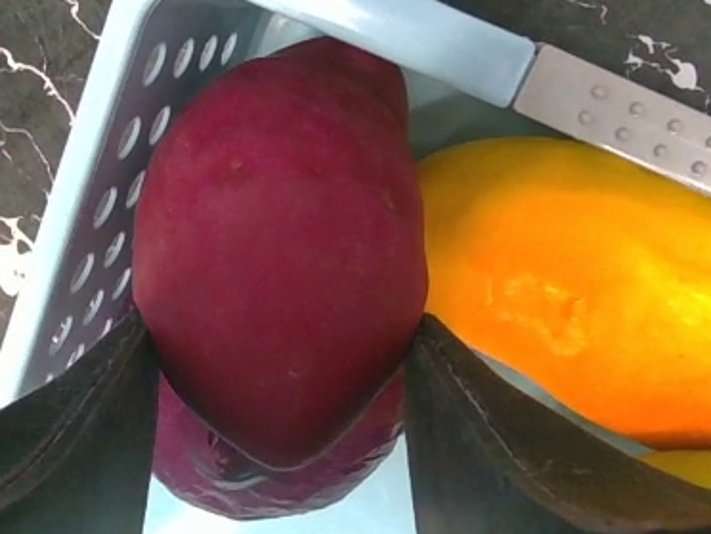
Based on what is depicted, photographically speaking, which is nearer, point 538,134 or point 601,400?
point 601,400

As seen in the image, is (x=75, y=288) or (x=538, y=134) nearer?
(x=75, y=288)

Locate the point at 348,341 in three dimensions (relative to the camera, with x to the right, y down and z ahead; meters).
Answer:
(-0.001, 0.011, 0.124)

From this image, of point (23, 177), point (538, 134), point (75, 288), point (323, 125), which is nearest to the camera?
point (323, 125)

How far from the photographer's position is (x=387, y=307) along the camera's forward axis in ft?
0.416

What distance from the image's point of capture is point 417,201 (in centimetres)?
13.6

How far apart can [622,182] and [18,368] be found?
0.412 ft

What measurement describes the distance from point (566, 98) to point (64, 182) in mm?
87

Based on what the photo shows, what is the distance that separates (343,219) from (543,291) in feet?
0.216

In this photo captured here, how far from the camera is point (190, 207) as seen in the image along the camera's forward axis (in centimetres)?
12.3

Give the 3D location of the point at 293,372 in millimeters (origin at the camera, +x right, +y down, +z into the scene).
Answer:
(-9, 15, 123)

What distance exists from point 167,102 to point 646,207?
0.320ft

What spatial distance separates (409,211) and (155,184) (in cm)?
4.1

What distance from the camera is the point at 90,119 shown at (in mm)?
139

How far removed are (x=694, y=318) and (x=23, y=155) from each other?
0.177m

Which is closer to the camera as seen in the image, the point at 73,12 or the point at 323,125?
the point at 323,125

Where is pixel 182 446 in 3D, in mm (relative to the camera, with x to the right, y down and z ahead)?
(-38, 39, 180)

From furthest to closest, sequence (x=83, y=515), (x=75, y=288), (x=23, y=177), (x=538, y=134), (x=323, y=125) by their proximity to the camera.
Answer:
1. (x=23, y=177)
2. (x=538, y=134)
3. (x=75, y=288)
4. (x=323, y=125)
5. (x=83, y=515)

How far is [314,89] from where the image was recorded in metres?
0.132

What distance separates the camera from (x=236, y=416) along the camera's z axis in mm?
127

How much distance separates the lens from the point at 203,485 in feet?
0.618

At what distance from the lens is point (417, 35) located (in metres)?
0.127

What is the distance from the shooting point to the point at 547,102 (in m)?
0.130
